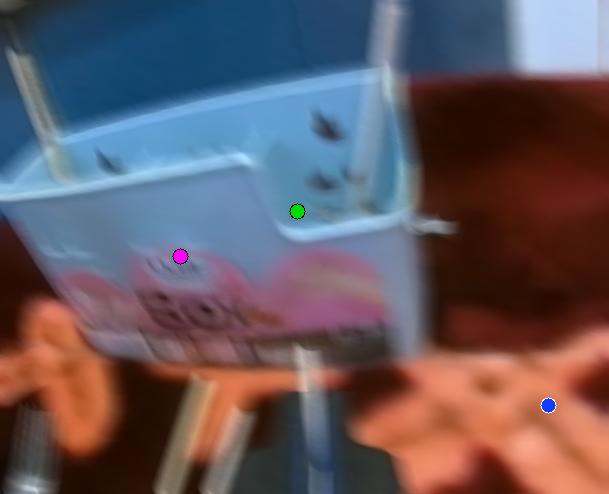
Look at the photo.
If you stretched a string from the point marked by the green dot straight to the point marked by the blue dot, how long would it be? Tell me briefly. Close to 15.0 cm.
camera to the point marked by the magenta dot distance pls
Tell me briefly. Roughly 21.7 cm from the viewpoint.
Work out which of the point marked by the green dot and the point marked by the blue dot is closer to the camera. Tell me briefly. The point marked by the blue dot is closer to the camera.
